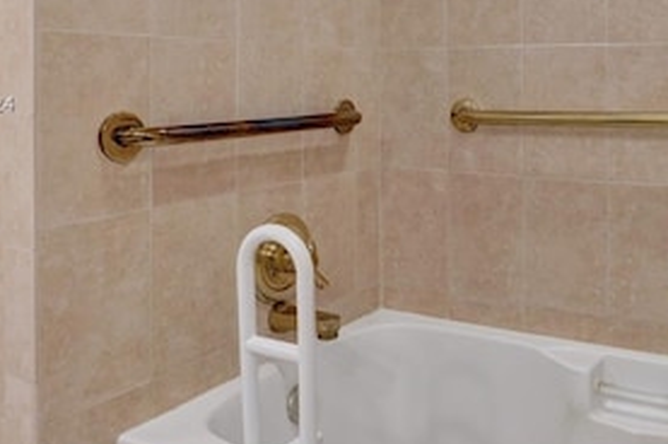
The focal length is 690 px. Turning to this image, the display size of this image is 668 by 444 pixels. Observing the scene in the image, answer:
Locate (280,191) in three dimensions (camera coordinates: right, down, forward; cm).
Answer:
(-11, -8, 173)

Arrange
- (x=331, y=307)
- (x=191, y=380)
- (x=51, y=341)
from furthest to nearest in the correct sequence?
1. (x=331, y=307)
2. (x=191, y=380)
3. (x=51, y=341)

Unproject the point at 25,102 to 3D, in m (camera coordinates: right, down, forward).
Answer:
(-0.49, -0.21, 1.25)

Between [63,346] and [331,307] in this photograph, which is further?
[331,307]

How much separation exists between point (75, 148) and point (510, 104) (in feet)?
3.24

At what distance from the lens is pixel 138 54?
1.38m

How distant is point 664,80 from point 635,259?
434mm

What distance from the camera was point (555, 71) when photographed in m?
1.63

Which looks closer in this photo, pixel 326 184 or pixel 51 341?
pixel 51 341

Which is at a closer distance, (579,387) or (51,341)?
(51,341)

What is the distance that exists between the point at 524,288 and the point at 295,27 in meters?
0.88

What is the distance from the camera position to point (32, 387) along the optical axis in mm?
1326

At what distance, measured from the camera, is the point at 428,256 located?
195 cm

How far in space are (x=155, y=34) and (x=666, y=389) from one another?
52.2 inches

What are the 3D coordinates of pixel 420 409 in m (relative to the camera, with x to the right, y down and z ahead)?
(0.24, 0.46, 1.84)

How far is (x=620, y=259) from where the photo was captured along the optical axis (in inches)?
63.5

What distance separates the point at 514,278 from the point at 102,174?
101 cm

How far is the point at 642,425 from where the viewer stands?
151 centimetres

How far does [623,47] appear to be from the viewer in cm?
151

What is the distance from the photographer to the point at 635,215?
1572 mm

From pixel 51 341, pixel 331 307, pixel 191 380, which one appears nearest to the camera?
pixel 51 341

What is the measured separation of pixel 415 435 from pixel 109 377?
30.2 inches

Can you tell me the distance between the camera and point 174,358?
155cm
